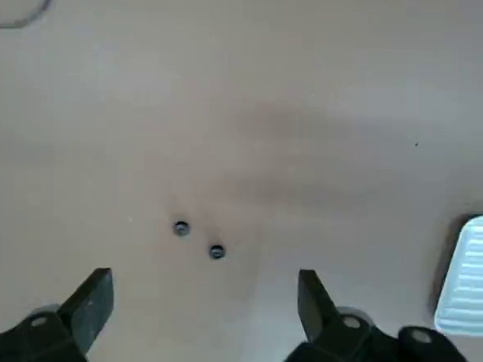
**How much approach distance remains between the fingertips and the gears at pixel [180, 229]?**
It's 29.3 cm.

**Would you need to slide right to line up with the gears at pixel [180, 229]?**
No

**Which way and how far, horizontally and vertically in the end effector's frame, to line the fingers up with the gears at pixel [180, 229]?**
You'd move 6.0 cm to the left and 7.2 cm down.

